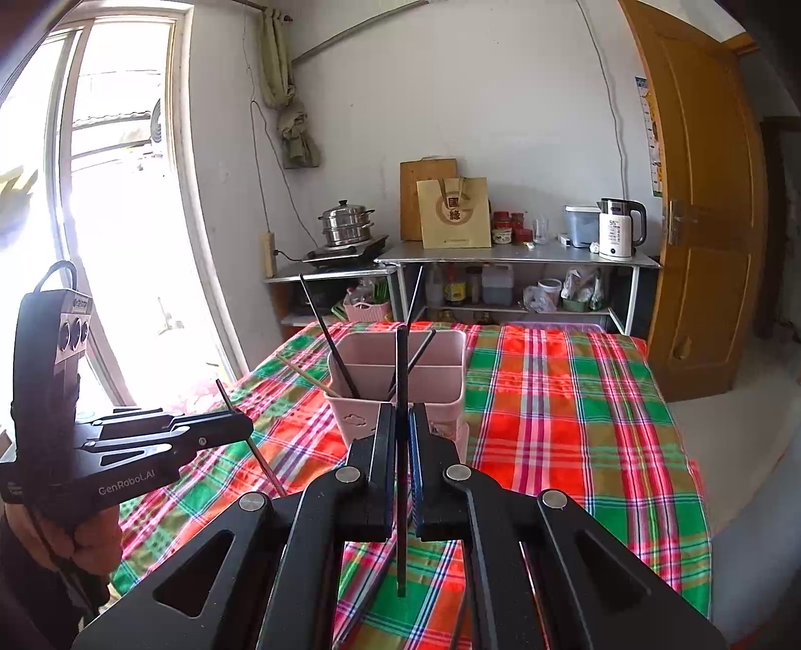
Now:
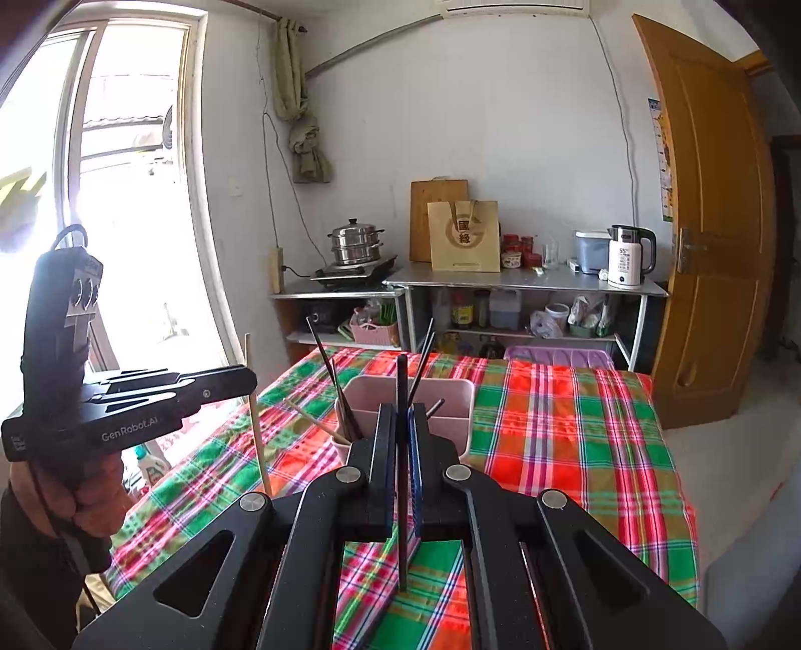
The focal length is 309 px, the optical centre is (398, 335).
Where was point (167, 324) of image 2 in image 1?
[162, 318]
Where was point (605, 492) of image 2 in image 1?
[605, 446]
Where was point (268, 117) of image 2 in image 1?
[255, 105]
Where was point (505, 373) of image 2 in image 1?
[498, 336]
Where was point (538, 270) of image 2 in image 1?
[529, 245]
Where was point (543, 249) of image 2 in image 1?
[533, 224]
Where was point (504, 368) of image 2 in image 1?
[497, 333]
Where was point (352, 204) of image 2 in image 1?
[342, 186]
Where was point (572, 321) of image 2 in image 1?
[565, 295]
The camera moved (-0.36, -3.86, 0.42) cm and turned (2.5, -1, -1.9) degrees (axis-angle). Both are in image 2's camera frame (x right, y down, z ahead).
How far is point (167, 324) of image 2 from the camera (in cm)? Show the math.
Same point in image 1: (162, 318)
Lens distortion: too large to triangulate
Depth by eye ≈ 317.5 cm
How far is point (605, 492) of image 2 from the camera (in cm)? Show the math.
Same point in image 1: (605, 446)
Lens distortion: too large to triangulate
Depth by eye ≈ 28.8 cm
